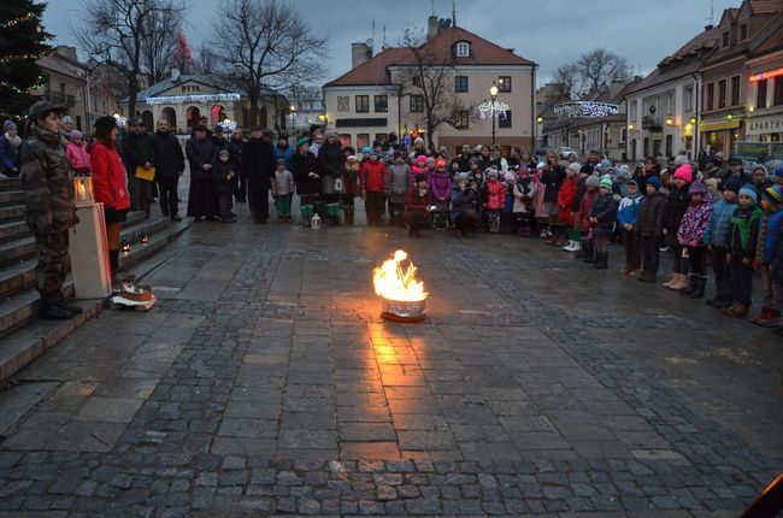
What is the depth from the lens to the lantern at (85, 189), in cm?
735.2
